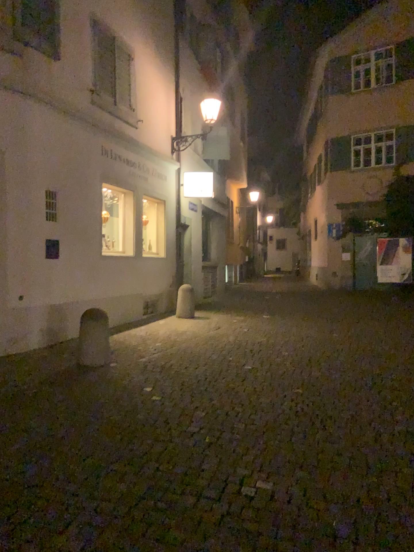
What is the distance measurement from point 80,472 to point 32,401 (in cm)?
146

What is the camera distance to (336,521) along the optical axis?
256 centimetres

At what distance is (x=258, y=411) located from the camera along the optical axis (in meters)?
4.22

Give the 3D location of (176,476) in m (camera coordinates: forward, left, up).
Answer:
(3.01, 0.19, -1.35)

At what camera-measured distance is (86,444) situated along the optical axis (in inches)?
136

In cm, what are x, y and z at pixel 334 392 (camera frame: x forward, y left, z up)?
(477, -133, -127)

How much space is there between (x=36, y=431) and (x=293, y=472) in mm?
2008

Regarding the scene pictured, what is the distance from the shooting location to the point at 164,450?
11.1 ft

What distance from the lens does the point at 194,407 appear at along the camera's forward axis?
4.28 metres

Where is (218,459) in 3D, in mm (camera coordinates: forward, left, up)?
(3271, -83, -1349)

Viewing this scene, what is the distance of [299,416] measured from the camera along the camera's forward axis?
4125 millimetres

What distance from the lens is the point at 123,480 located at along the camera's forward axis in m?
2.94

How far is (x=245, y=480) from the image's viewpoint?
297cm

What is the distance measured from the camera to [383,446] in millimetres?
3537
